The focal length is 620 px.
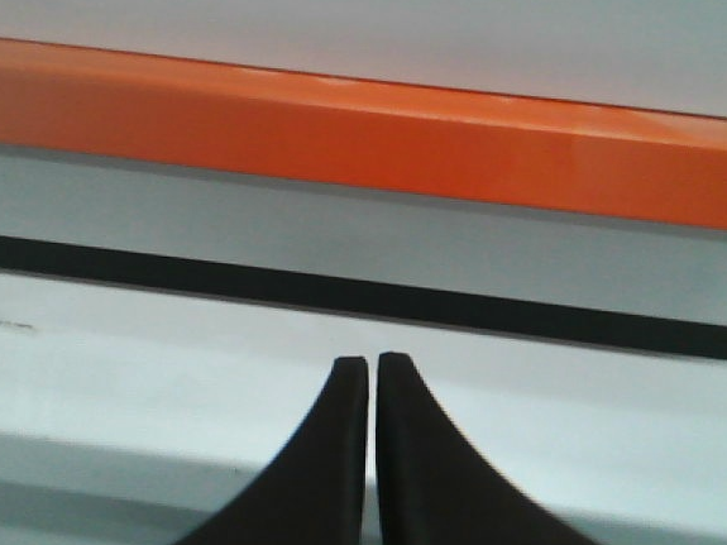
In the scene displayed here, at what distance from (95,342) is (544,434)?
0.146 m

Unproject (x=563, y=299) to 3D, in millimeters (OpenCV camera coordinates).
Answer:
(68, 9, 213)

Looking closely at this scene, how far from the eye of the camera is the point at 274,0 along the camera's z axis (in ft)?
0.576

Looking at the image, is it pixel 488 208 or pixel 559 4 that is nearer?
pixel 559 4

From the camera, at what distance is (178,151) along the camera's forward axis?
0.591 ft

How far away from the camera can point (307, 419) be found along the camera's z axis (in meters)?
0.094

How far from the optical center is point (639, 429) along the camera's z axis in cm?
19.7

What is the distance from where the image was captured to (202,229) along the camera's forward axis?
212 mm

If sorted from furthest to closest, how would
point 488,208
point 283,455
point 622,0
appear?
1. point 488,208
2. point 622,0
3. point 283,455

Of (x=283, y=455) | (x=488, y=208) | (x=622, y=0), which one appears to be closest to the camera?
(x=283, y=455)

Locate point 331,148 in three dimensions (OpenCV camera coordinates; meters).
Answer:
(-0.009, -0.035, 0.173)

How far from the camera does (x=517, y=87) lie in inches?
7.08

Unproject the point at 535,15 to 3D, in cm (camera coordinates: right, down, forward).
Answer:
(4.7, -7.0, 16.9)

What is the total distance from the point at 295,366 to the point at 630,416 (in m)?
0.107

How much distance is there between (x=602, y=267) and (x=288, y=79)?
11.5cm

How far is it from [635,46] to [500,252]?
0.237ft

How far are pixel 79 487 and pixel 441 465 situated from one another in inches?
6.12

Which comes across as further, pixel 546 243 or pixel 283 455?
pixel 546 243

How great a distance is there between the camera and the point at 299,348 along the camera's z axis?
0.210 metres

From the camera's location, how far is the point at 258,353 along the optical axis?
20.8 cm

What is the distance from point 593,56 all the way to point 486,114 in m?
0.035

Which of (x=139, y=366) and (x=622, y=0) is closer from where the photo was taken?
(x=622, y=0)

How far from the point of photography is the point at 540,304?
0.703 feet
